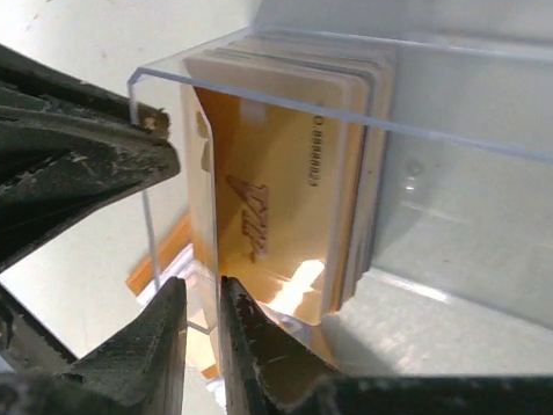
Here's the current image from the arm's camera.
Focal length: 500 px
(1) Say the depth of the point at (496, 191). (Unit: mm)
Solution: 168 mm
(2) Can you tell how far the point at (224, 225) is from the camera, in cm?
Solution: 17.2 cm
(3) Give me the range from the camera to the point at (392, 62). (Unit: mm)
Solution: 161 mm
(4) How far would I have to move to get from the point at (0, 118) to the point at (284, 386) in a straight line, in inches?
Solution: 3.5 in
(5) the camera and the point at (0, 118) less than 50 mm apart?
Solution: no
